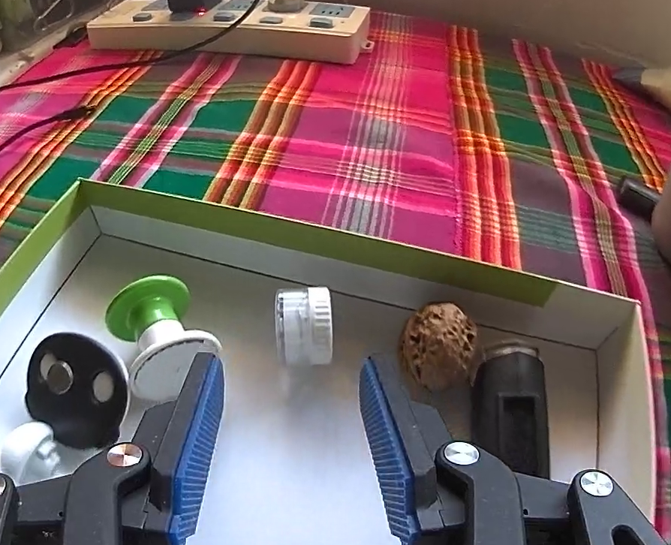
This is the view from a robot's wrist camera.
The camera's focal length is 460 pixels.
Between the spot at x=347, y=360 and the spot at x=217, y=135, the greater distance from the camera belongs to the spot at x=217, y=135.
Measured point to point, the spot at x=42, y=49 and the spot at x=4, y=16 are 7.0 cm apart.
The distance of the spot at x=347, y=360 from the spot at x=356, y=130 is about 14.8 cm.
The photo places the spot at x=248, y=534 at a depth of 12.9 cm.
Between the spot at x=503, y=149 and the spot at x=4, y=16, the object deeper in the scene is the spot at x=4, y=16.
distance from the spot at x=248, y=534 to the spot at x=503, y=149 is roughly 24.6 cm
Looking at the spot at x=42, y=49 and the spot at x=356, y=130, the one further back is the spot at x=42, y=49.
